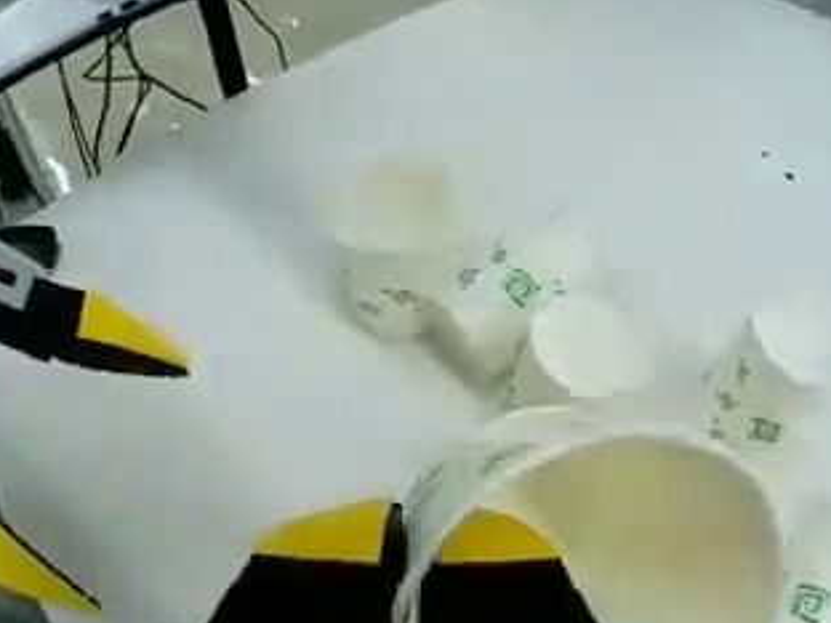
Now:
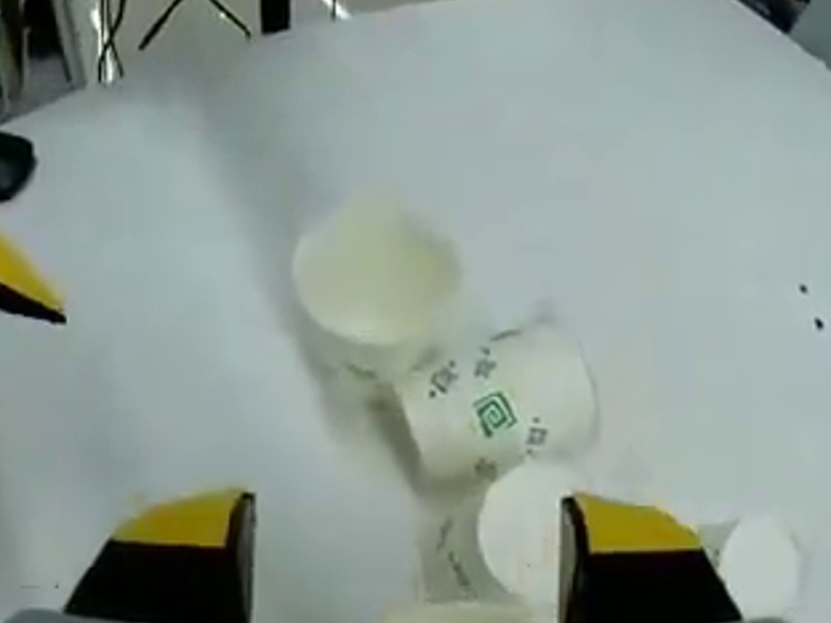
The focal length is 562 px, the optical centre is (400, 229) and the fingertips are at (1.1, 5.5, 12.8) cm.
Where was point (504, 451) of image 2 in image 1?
[537, 306]
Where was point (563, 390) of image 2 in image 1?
[573, 253]
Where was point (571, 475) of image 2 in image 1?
[602, 303]
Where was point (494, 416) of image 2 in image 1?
[520, 289]
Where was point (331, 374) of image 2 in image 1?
[376, 312]
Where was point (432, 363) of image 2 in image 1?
[458, 265]
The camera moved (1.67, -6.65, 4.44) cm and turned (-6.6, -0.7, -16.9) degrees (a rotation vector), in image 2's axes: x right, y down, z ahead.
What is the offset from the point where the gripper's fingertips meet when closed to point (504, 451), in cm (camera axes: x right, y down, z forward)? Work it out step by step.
In image 1: (537, 306)
Lens distortion: noticeable, but triangulation still works here
With the camera's turn undone = (537, 306) rotated by (6.6, 0.7, 16.9) degrees = (524, 279)
Disparity in y = 279 - 451 = -172 px
Pixels from centre = 279 - 229 = 50 px
Depth = (focal length * move down - pixels from centre * move ahead) / disparity = (562 * (-6.65) - 50 * 4.44) / (-172) = (-3737.3 - 222) / (-172) = -3959.3 / (-172) = 23.0 cm
Right of the camera: about 4.6 cm
Down from the camera: about 9.8 cm
Offset = (right, down, depth) - fingertips = (4.6, 9.8, 23.0) - (1.1, 5.5, 12.8) = (3.5, 4.3, 10.2) cm
If I closed now, would that point be between the fingertips? no
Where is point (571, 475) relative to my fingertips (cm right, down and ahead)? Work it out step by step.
In image 1: (602, 303)
Lens distortion: too large to triangulate
Depth: about 19.1 cm
Right of the camera: about 6.4 cm
Down from the camera: about 9.3 cm
Offset = (right, down, depth) - fingertips = (6.4, 9.3, 19.1) - (1.1, 5.5, 12.8) = (5.3, 3.8, 6.3) cm
If I closed now, would that point be between the fingertips? no
